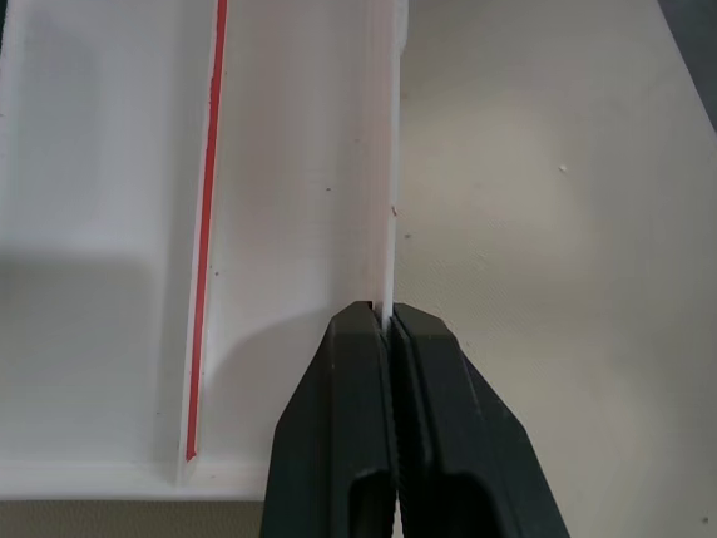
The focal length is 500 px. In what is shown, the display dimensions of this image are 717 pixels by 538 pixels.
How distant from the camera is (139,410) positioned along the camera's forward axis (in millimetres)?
100

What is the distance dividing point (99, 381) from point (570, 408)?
0.332ft

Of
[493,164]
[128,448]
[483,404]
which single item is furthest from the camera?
[493,164]

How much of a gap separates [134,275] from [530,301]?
91 millimetres

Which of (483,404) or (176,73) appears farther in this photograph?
(176,73)

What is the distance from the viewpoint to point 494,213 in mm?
123

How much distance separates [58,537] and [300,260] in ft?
0.237

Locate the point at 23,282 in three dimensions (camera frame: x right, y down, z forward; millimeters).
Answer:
(-73, 3, 105)

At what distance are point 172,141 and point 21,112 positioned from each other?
0.115 ft

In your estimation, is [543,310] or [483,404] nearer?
[483,404]

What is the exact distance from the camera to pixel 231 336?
107 millimetres

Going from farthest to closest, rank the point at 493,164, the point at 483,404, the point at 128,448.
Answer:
the point at 493,164 → the point at 128,448 → the point at 483,404

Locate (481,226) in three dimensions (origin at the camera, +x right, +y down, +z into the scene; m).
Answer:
(0.030, -0.010, 0.121)

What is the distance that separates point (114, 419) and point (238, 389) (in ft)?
0.086

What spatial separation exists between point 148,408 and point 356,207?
0.214 ft

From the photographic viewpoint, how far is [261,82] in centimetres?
12.7

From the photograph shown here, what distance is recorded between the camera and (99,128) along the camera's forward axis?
11.7 cm

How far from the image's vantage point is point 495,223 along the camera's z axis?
0.401 ft

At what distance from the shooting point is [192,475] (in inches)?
3.69

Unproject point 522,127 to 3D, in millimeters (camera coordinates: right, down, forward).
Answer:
(44, -39, 136)

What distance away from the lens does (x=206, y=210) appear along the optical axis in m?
0.115

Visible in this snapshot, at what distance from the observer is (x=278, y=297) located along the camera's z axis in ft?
0.365
